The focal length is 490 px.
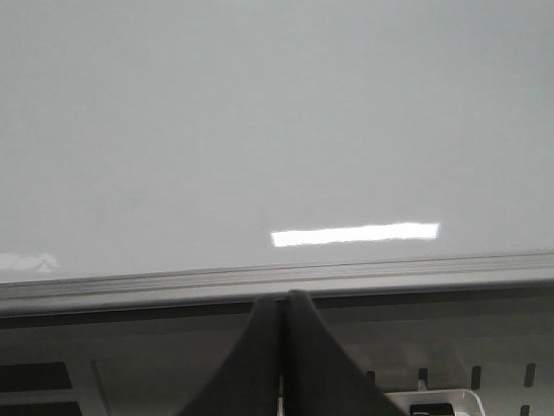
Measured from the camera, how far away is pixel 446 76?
0.310m

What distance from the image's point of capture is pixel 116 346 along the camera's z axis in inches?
14.58

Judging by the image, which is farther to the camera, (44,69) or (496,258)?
(44,69)

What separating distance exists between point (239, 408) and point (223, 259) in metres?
0.245

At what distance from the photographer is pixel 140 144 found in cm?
32.5

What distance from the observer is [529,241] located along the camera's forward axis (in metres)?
0.298

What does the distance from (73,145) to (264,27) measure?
14.8 cm

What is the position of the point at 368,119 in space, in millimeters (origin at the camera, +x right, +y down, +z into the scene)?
(58, -56, 313)

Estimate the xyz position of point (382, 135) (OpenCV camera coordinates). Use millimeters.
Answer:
(67, -46, 311)

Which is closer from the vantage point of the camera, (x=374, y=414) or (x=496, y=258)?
(x=374, y=414)

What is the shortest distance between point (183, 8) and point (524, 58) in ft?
0.726

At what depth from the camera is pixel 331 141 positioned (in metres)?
0.314

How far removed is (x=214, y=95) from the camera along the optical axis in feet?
1.062

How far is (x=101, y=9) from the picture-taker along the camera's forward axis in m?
0.336

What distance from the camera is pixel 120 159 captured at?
12.82 inches

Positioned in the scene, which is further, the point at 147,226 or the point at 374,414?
the point at 147,226

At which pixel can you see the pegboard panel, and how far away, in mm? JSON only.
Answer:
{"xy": [523, 337], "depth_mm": 360}

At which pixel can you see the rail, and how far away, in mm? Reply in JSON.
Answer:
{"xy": [280, 281], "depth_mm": 307}

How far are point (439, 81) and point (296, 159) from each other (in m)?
0.102
